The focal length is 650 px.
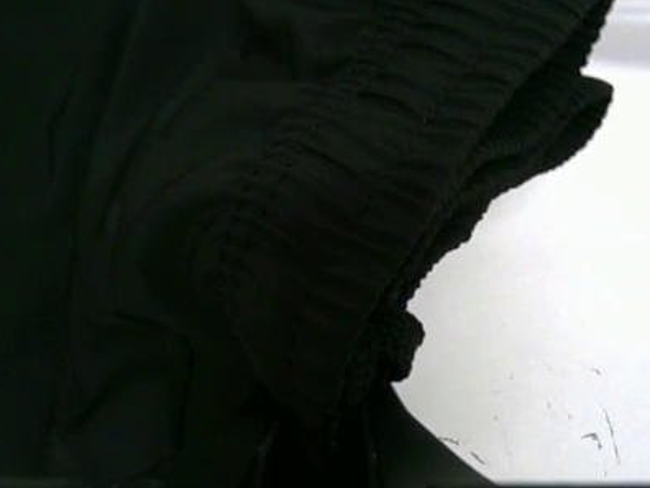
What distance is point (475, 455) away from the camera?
1.068 feet

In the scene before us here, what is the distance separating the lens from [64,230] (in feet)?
0.772

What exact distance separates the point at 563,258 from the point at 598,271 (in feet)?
0.072

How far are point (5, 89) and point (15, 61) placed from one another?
10 millimetres

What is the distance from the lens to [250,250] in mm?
109

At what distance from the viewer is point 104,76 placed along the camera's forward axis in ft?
0.757

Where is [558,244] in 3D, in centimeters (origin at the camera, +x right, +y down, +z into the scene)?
(11.6, 0.0, 31.3)

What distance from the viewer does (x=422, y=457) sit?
8.6cm

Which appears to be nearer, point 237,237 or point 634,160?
point 237,237

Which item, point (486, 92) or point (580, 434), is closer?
point (486, 92)

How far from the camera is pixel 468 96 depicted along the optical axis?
0.114m

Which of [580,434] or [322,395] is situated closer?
[322,395]

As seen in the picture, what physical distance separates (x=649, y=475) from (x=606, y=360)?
0.087 metres

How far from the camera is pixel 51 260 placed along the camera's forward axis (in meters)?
0.239

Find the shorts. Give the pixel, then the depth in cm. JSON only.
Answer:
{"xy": [375, 173], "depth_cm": 10.8}

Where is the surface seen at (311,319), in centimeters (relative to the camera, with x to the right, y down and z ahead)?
(-0.2, 1.2, 10.5)

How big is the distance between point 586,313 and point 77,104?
25.3cm

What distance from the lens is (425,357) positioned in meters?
0.309
